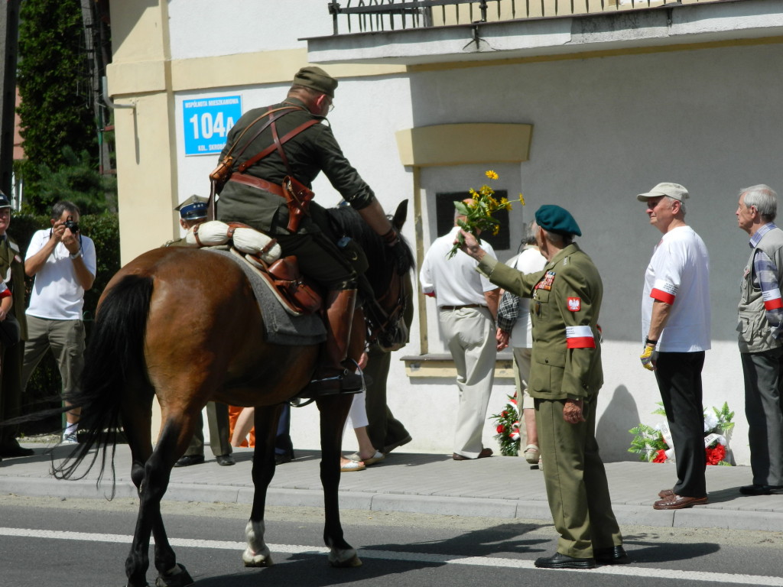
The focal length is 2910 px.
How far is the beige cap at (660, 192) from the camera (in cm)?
1548.0
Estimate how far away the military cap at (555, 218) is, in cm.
1366.0
